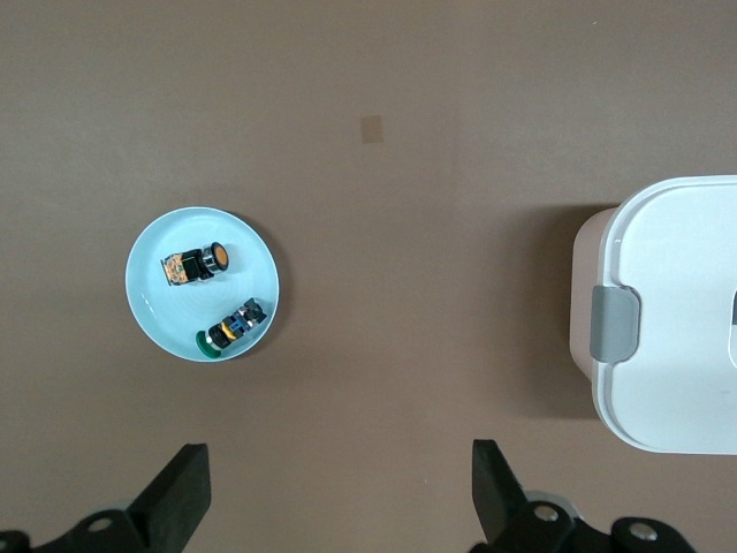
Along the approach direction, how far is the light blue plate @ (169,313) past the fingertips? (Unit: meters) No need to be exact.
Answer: Approx. 0.38 m.
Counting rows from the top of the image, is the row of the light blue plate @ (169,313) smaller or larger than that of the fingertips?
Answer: Smaller.
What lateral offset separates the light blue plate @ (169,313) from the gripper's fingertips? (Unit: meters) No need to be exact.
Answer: 0.24 m left.
